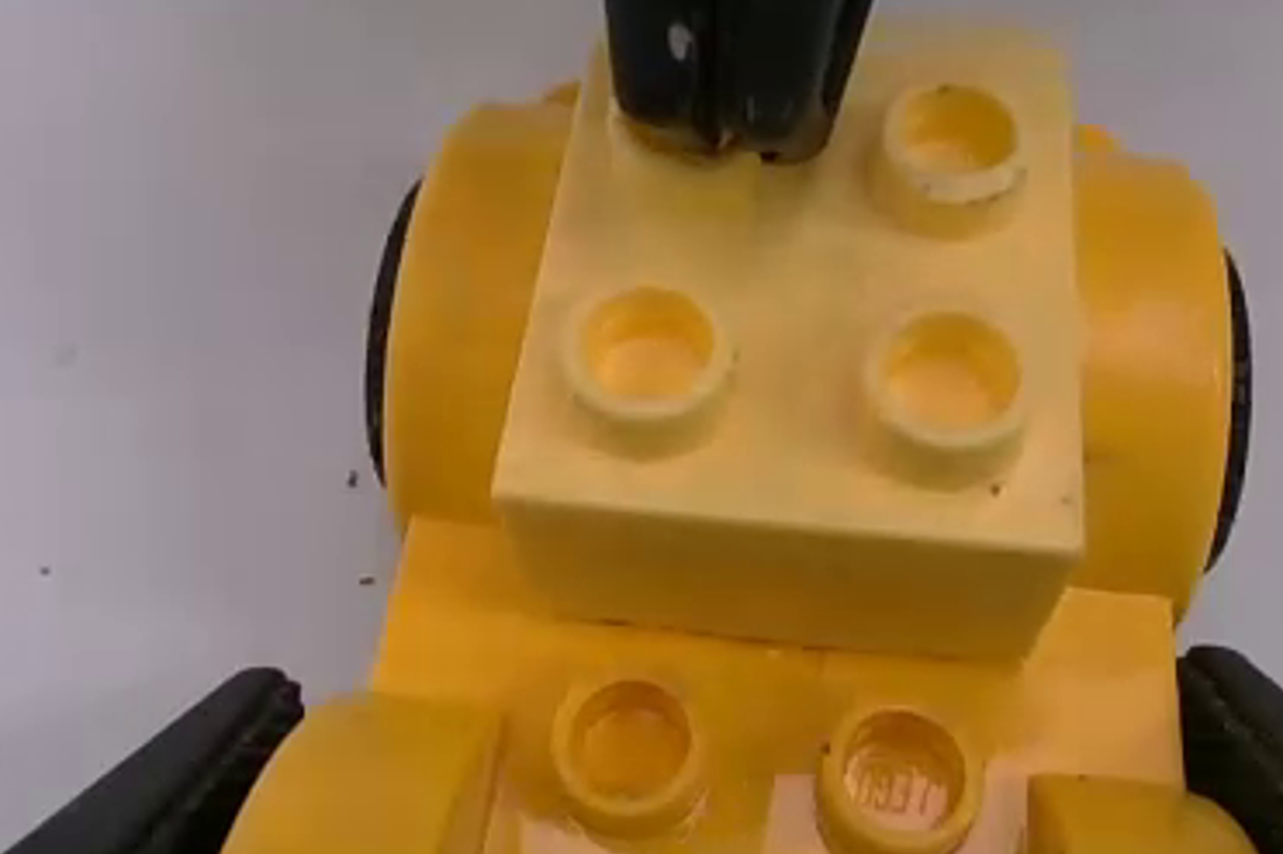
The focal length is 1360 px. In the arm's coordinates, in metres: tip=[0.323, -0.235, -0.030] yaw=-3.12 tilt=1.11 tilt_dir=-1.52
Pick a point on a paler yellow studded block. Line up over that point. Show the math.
Paler yellow studded block: pixel (797, 461)
Going straight down, the gripper lands at: (728, 738)
Gap right in the picture ≈ 0.005 m
Gap up in the picture ≈ 0.004 m
Picture right, in the arm's axes = (cos(yaw), sin(yaw)) = (cos(-3.12), sin(-3.12)) = (-1.000, -0.022)
Picture up, in the arm's axes = (-sin(yaw), cos(yaw)) = (0.022, -1.000)
Move = gap right × picture right + gap up × picture up = 0.005 × (-1.000, -0.022) + 0.004 × (0.022, -1.000) = (-0.005, -0.004) m
Target = tip + move = (0.323, -0.235) + (-0.005, -0.004) = (0.318, -0.239) m
Length of the move = √((-0.005)² + (-0.004)²) = 0.006 m
Lined up to begin with (within 0.02 m)? 0.006 < 0.02, so yes
